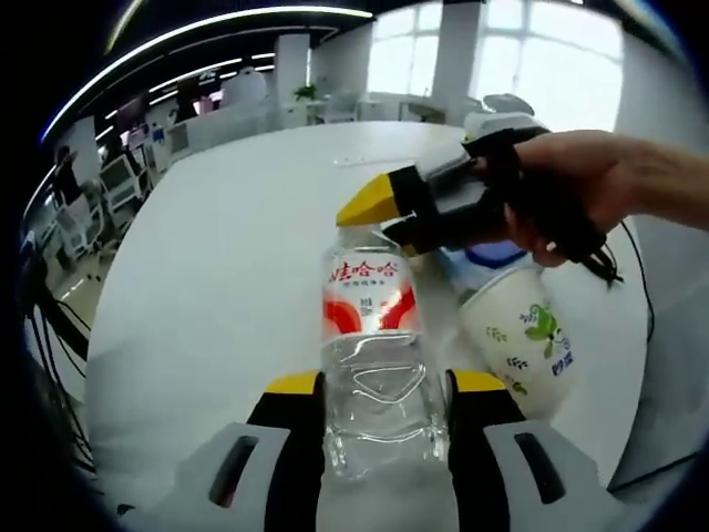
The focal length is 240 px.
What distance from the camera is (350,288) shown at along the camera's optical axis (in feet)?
0.379

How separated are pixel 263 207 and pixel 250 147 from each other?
0.454 metres

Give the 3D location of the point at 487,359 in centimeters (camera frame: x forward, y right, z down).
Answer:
(12.5, 6.7, 5.3)

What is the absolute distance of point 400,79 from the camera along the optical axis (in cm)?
272.2

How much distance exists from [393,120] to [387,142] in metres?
2.997

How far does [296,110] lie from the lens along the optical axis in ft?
7.850

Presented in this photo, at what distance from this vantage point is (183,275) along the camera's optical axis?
0.606ft

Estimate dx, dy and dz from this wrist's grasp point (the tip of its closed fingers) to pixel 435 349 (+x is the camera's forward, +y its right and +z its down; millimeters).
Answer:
(31, 44, 4)

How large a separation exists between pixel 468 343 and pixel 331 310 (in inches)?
4.23

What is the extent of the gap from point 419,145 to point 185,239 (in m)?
0.607

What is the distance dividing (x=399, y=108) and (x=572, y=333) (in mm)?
3405

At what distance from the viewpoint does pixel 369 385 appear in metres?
0.085

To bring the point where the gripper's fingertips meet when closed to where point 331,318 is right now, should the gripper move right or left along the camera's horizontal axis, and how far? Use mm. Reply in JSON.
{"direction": "left", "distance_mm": 19}

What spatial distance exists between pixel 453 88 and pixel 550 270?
311.8 centimetres

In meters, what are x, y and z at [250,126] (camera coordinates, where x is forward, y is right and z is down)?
(0.741, -0.532, -0.612)

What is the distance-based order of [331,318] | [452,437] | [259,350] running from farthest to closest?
[259,350]
[331,318]
[452,437]

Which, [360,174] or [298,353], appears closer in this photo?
[298,353]

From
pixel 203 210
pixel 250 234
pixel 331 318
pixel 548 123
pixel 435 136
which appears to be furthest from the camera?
pixel 548 123

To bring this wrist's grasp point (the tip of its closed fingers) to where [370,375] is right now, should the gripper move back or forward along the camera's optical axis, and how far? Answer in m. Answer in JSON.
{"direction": "back", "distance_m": 0.036}

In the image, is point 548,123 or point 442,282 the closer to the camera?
point 442,282

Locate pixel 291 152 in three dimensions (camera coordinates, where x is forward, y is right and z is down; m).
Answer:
(0.488, -0.207, -0.290)

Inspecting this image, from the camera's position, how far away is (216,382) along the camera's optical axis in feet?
0.391

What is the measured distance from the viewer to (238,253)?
21.5 cm

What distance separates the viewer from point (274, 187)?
0.332 metres

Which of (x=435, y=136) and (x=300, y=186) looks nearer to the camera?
(x=300, y=186)

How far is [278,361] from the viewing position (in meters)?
0.140

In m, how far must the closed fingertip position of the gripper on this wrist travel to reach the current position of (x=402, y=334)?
0.035
